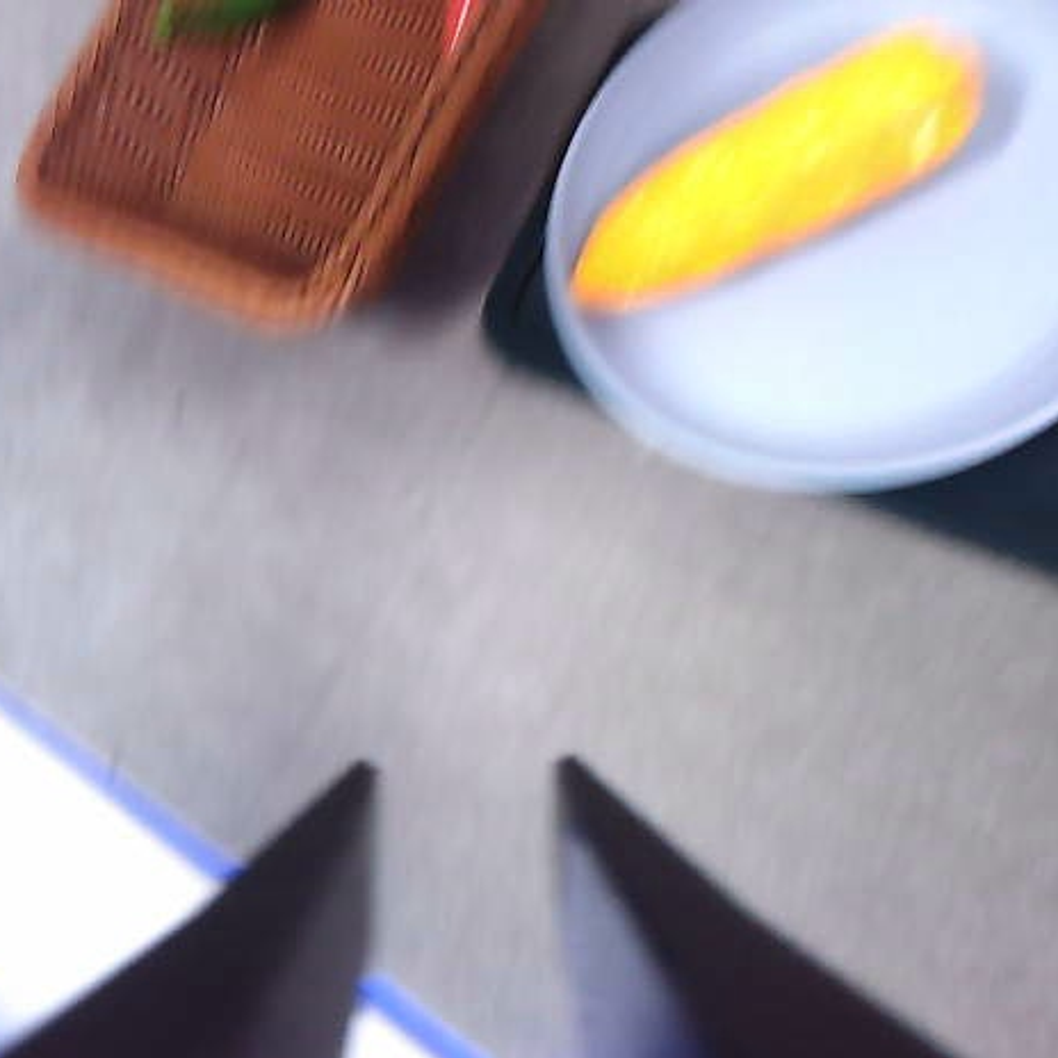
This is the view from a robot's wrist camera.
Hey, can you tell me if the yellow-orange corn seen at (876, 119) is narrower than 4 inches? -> Yes.
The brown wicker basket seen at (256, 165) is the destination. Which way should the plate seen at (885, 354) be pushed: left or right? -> Left.
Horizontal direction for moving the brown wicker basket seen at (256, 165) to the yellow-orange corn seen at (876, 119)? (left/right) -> Right.
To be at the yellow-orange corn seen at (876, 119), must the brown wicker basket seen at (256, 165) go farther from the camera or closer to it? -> Closer.
